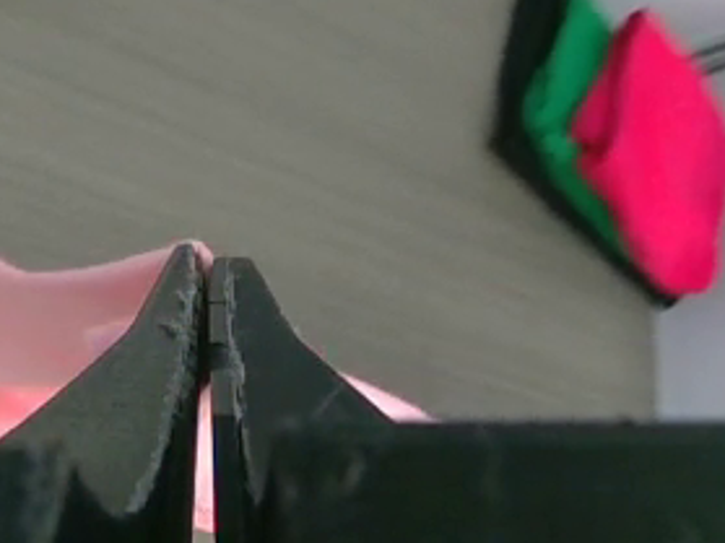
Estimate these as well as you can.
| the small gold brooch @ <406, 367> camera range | Small gold brooch not found |
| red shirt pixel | <658, 151> |
